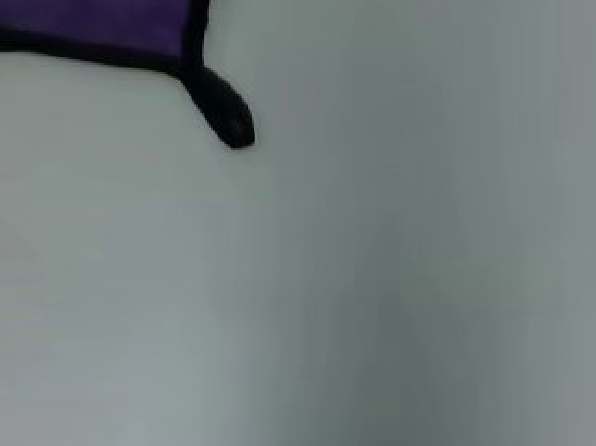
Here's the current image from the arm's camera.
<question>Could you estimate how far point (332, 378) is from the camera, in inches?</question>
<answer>18.5 in</answer>
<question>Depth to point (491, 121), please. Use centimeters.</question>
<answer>50.0 cm</answer>
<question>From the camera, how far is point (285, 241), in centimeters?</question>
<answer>48.1 cm</answer>
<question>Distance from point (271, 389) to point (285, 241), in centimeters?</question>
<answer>6.4 cm</answer>
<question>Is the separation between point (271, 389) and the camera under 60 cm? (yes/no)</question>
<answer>Yes</answer>
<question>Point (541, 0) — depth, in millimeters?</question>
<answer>515 mm</answer>
